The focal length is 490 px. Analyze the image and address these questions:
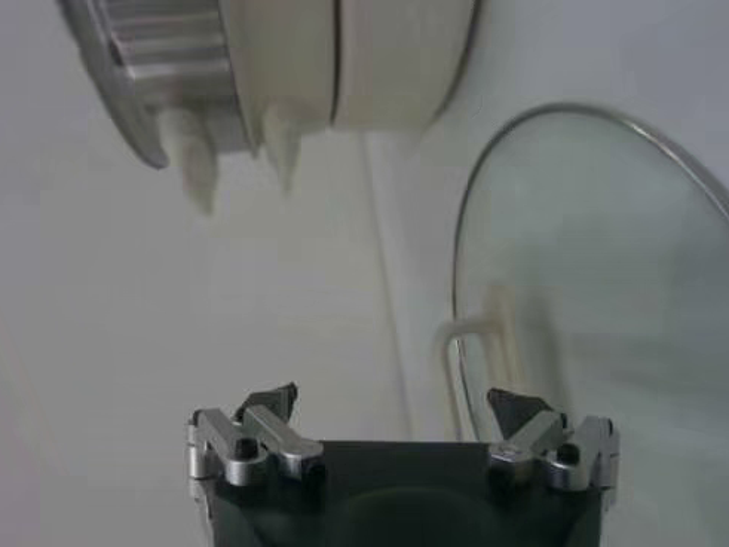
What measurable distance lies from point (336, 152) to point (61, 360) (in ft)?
1.42

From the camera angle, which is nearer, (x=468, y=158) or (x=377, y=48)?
(x=377, y=48)

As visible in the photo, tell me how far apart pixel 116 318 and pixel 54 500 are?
234 mm

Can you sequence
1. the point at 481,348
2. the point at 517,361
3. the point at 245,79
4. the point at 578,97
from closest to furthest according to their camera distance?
the point at 578,97, the point at 245,79, the point at 517,361, the point at 481,348

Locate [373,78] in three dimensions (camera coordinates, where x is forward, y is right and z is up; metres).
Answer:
(0.302, 0.006, 0.121)

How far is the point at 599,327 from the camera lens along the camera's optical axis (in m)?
0.24

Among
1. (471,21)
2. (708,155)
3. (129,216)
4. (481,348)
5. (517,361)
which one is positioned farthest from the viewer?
(129,216)

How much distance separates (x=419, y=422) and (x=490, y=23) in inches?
18.79

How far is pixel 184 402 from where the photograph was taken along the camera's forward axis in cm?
62.4

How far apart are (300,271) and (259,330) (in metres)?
0.09

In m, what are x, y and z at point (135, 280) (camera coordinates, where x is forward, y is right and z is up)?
(0.619, -0.288, -0.008)

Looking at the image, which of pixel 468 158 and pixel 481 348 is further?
pixel 481 348

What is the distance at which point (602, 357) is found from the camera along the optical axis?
23.9 centimetres

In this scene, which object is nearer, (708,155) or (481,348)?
(708,155)

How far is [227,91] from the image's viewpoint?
0.28 meters

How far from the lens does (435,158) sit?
404 millimetres

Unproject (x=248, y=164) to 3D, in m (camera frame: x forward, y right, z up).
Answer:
(0.642, -0.151, 0.142)

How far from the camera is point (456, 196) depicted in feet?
1.23

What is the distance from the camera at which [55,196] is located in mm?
608

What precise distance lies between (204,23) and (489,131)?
174mm

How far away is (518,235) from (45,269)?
578 millimetres

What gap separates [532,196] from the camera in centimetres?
27.4

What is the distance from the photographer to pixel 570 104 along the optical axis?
22.8cm
